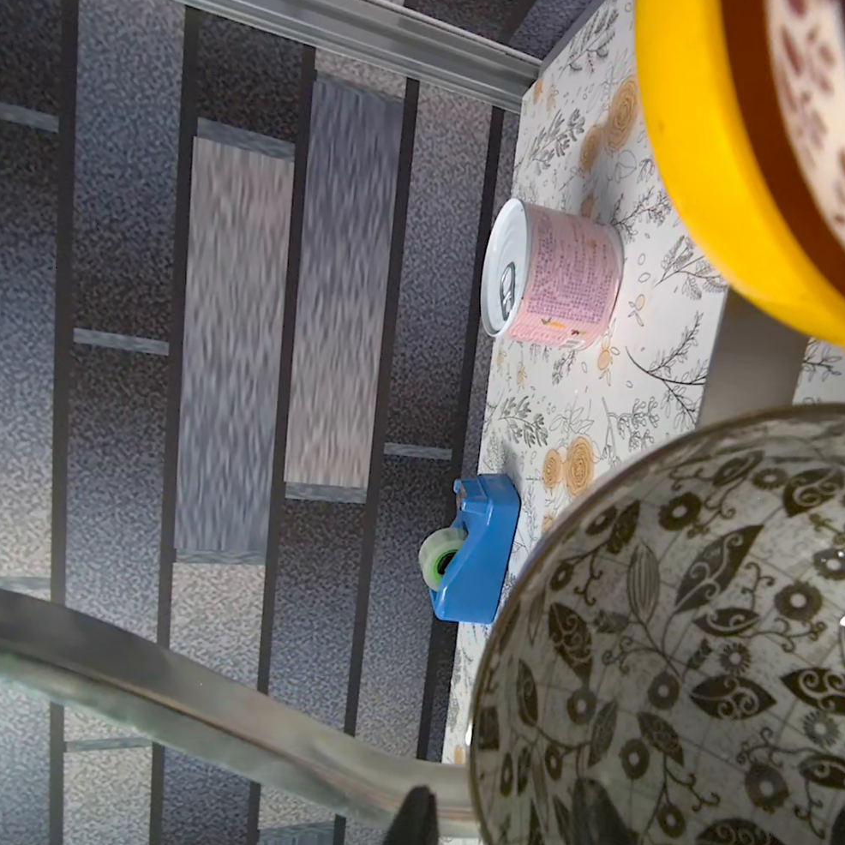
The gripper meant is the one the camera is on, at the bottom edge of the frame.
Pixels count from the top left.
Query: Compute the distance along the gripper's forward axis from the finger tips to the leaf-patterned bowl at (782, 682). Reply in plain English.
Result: Projected onto the approach axis, the distance from the fingertips to the leaf-patterned bowl at (782, 682) comes to 5.4cm.
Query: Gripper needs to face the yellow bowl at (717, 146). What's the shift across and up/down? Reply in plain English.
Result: The alignment correction needed for the yellow bowl at (717, 146) in the gripper frame is 3.0cm to the right and 9.2cm up.
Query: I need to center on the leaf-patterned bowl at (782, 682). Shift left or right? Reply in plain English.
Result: Aligning the TCP with the leaf-patterned bowl at (782, 682) requires a shift to the right.
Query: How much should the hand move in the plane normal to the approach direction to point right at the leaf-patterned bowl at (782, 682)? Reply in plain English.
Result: In the gripper's frame, pointing the fingers straight at the leaf-patterned bowl at (782, 682) calls for a shift of 7.5cm to the right and 2.4cm down.
